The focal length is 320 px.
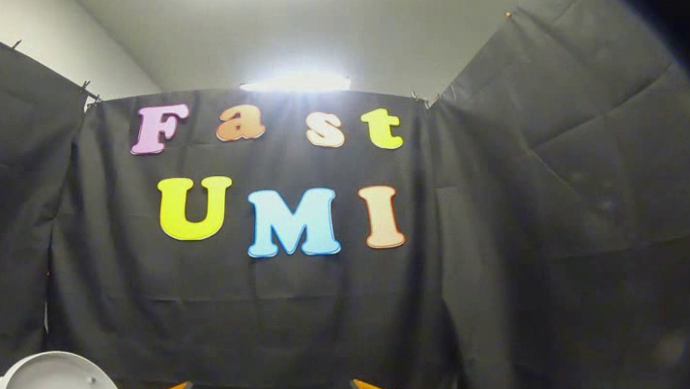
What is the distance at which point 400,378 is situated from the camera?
3.065 ft

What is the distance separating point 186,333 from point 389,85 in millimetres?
3246

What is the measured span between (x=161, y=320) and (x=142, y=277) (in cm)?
20.7

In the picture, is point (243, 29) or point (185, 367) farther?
point (243, 29)

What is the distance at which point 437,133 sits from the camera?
145.3 centimetres

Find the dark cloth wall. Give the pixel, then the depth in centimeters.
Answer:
[272,328], 94.9 centimeters

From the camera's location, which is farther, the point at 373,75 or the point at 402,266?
the point at 373,75

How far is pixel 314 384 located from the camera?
878mm

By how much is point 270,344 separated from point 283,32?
287.3 centimetres

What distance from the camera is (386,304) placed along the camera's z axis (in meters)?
1.06

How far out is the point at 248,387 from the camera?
0.84 meters

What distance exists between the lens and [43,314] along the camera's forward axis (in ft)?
2.32

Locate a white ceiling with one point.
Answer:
[407,9]

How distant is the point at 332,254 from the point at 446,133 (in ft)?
2.64

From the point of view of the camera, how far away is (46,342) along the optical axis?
0.68 meters

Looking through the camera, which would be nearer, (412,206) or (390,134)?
(412,206)

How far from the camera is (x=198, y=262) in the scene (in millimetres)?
1033

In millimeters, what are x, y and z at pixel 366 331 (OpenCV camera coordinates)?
(92, 530, 996)

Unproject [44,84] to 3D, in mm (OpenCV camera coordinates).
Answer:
(-1400, -772, 955)
